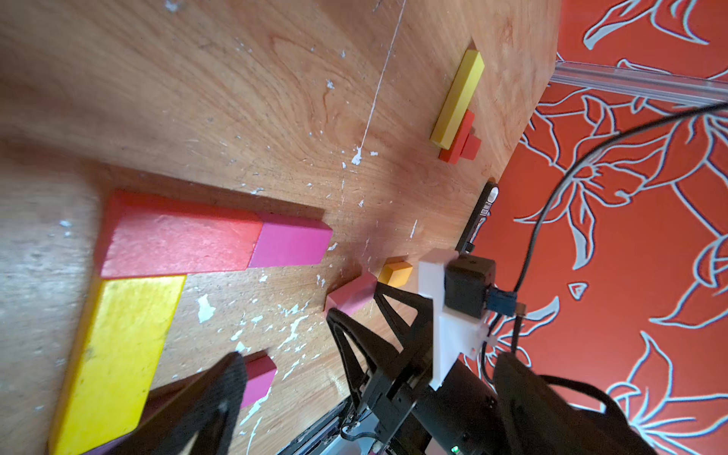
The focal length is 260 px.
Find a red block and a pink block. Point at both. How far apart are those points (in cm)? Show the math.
Red block: at (160, 236), depth ≈ 10.6 cm
Pink block: at (294, 239), depth ≈ 16.4 cm
Gap in the image plane ≈ 3.9 cm
Depth gap = 16.4 - 10.6 = 5.8 cm
Total distance = √(gap in the image plane² + depth gap²) = √(3.9² + 5.8²) = 7.0 cm
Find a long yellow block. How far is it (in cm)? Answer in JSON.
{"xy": [130, 307], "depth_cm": 10.9}
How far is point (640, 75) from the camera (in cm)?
54.1
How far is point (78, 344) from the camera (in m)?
0.11
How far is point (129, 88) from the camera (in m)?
0.09
